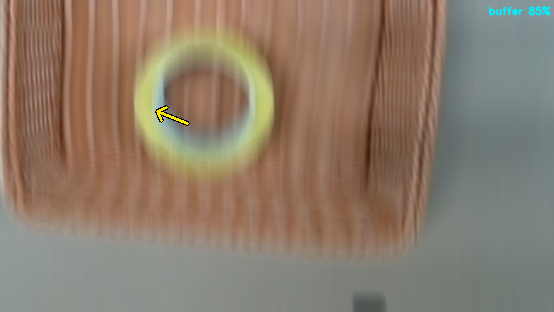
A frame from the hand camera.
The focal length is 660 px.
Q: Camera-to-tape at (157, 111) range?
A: Approximately 21.3 in
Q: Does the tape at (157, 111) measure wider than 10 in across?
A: Nope
